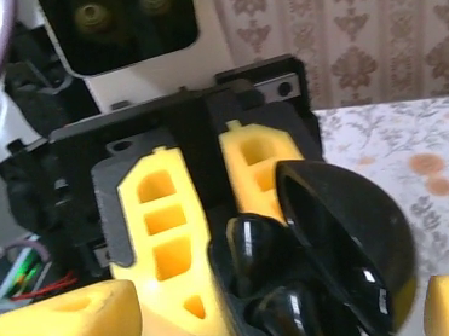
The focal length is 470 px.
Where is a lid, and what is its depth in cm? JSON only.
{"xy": [350, 226], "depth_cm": 8.7}
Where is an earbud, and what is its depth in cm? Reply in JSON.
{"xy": [288, 313], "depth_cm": 9.0}
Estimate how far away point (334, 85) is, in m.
0.733
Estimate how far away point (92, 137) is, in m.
0.154
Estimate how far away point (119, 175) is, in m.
0.135
